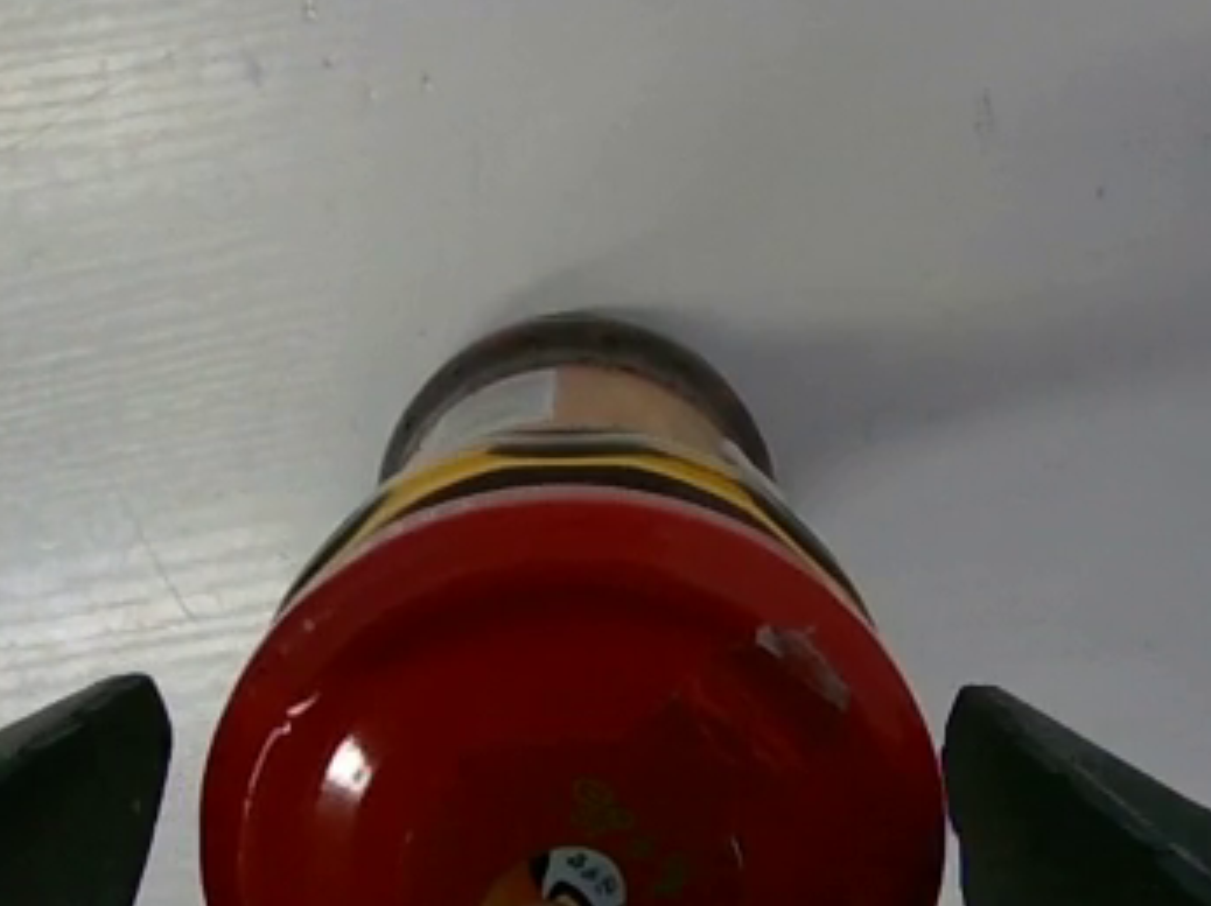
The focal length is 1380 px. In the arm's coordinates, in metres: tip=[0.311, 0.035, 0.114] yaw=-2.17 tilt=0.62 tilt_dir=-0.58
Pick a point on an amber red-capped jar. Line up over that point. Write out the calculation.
Amber red-capped jar: at (575, 792)
Where the gripper would land: (550, 712)
Gap right in the image ~ 0.004 m
Gap up in the image ~ 0.006 m, after correcting for the viewing angle (in raw pixels, the point is below the landing spot)
Image right, in the arm's axes = (cos(yaw), sin(yaw)) = (cos(-2.17), sin(-2.17)) = (-0.564, -0.826)
Image up, in the arm's axes = (-sin(yaw), cos(yaw)) = (0.826, -0.564)
Move = gap right * image right + gap up * image up = 0.004 * (-0.564, -0.826) + 0.006 * (0.826, -0.564) = (0.003, -0.007) m
Target = tip + move = (0.311, 0.035) + (0.003, -0.007) = (0.314, 0.028) m
Distance to move = sqrt(0.003**2 + (-0.007)**2) = 0.008 m
Lined up already (within 0.02 m)? 0.008 < 0.02, so yes
